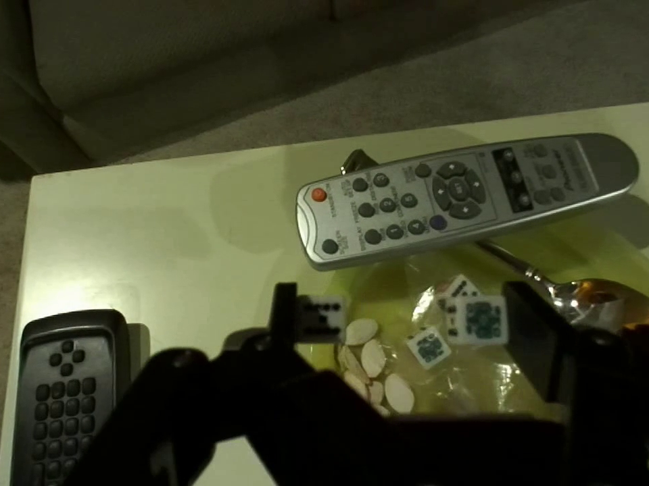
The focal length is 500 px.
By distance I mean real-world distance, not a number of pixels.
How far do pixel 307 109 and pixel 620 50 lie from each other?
3.025 ft

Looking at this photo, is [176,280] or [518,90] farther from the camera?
[518,90]

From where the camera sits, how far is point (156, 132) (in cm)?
131.7

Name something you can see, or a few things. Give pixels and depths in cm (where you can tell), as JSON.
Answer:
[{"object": "pale patterned block", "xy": [483, 319]}, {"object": "spoon", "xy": [638, 306], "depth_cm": 24.3}]

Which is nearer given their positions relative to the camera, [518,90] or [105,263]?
[105,263]

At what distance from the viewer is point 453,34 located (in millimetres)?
1460

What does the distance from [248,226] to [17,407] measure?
13.6 cm

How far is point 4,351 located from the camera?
49.91 inches

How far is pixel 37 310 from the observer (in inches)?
9.57

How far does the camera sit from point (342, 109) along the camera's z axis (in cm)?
138.4

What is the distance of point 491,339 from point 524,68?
4.846ft

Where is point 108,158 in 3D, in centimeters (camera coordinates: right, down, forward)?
(-58.7, -22.9, 133.3)

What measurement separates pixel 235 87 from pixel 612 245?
1.168 meters

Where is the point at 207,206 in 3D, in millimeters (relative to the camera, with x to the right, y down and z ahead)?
(-65, -21, 275)

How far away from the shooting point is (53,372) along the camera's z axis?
21.6 centimetres

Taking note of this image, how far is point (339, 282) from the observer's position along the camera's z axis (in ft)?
0.837

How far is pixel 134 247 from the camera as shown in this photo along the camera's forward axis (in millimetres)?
263

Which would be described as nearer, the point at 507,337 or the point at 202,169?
the point at 507,337
